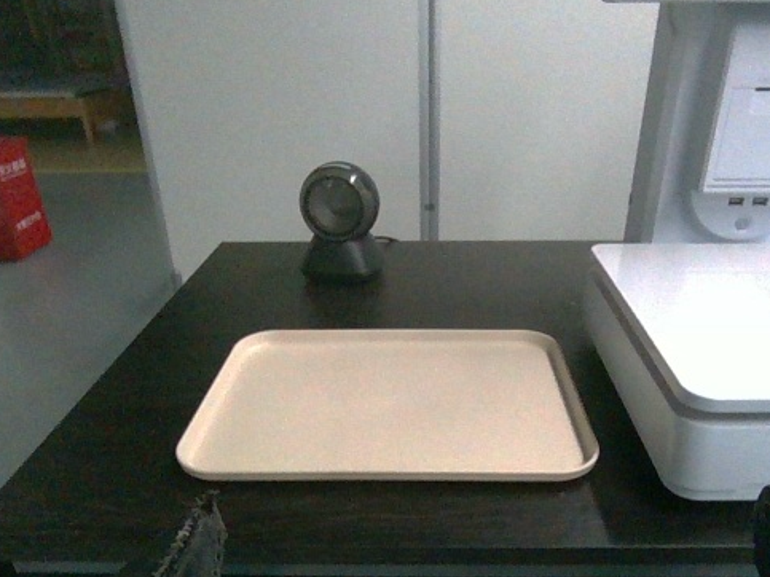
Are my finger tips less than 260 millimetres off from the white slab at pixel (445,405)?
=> No.
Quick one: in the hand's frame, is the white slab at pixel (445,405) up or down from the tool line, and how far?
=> Down by 213 millimetres.
